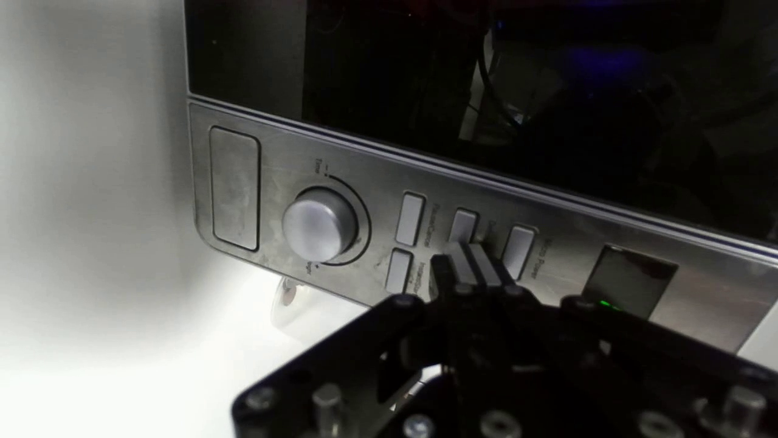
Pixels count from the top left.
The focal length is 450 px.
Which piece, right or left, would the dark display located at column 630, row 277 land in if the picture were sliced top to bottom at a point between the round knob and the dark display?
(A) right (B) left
(A)
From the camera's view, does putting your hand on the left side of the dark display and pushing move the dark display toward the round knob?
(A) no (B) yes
(A)
